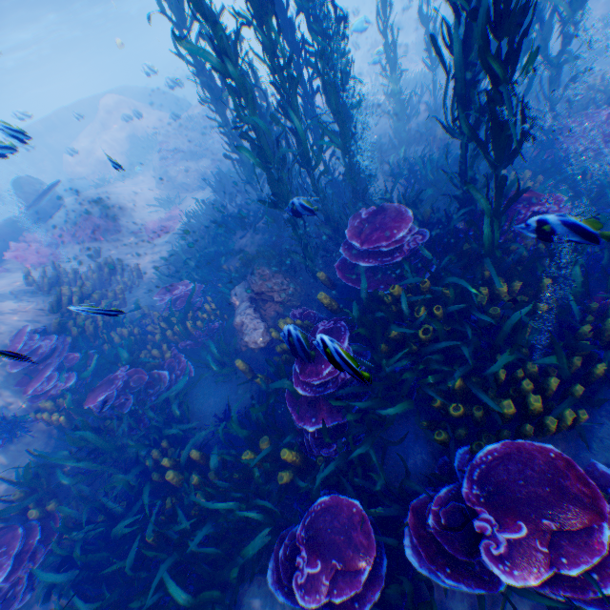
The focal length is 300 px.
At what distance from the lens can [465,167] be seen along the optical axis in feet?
15.5

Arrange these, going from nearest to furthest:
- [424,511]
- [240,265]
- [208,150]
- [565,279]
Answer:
[424,511] → [565,279] → [240,265] → [208,150]

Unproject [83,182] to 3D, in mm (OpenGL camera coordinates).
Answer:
(-19072, 10541, -26250)

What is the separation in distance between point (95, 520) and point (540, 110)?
15.6m

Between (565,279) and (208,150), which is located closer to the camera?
(565,279)

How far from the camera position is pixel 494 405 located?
3.27 metres

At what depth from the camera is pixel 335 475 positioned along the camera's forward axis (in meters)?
3.90

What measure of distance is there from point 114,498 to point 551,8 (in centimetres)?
1254

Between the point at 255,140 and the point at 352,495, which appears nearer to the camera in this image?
the point at 352,495

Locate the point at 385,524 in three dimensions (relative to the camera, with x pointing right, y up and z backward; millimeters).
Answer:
(965, -2634, -3656)

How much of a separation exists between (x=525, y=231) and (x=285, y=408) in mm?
4331

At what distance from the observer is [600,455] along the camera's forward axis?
3.11 m

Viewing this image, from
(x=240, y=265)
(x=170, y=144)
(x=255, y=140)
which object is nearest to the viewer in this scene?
(x=255, y=140)

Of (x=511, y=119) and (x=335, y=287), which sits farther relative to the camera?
(x=335, y=287)

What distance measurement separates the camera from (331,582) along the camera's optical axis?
10.1 ft

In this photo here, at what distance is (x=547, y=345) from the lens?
12.3ft

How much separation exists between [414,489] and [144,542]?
12.2 ft

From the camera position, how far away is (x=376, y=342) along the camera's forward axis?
4465 millimetres

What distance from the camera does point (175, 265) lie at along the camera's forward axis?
10531mm

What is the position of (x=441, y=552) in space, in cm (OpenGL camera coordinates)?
(133, -241, -297)

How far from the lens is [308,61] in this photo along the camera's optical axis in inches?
232

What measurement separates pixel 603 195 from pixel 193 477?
8818 mm

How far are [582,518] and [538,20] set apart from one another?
8.99 m
